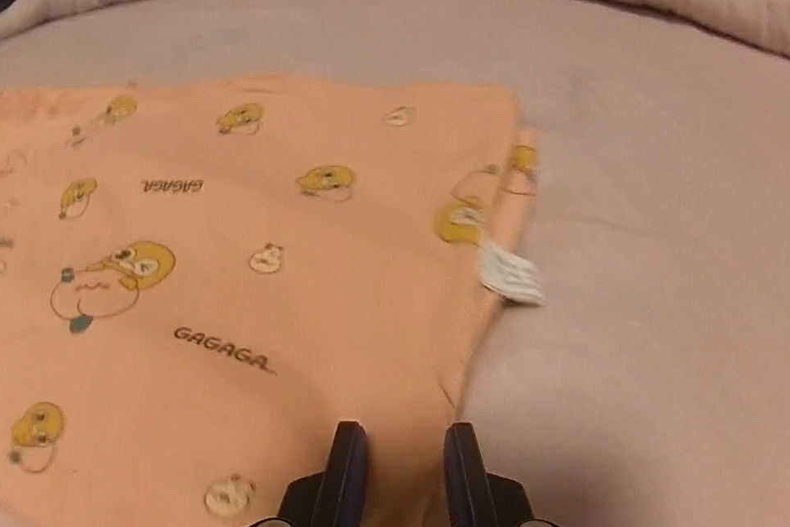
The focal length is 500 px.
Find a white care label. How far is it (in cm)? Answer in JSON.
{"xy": [505, 272], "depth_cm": 14.5}
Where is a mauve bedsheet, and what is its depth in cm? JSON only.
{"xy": [677, 371], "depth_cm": 13.1}
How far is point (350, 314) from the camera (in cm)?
13.9
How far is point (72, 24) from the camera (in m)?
0.322
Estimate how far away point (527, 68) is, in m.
0.225
